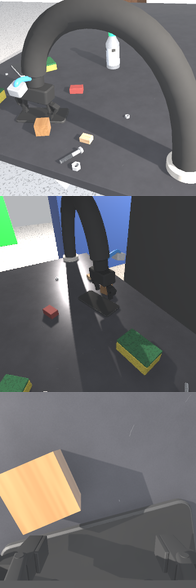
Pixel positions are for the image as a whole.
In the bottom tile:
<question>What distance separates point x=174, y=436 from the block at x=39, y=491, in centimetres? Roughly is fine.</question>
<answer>~11 centimetres</answer>
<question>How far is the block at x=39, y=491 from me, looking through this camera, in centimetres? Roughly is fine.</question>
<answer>~11 centimetres</answer>
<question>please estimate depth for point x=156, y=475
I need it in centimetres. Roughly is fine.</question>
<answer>~15 centimetres</answer>
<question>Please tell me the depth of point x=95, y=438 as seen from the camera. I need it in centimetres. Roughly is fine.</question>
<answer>~14 centimetres</answer>
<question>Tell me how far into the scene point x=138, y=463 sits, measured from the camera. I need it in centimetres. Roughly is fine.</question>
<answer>~14 centimetres</answer>
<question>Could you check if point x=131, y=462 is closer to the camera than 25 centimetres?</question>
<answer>yep</answer>
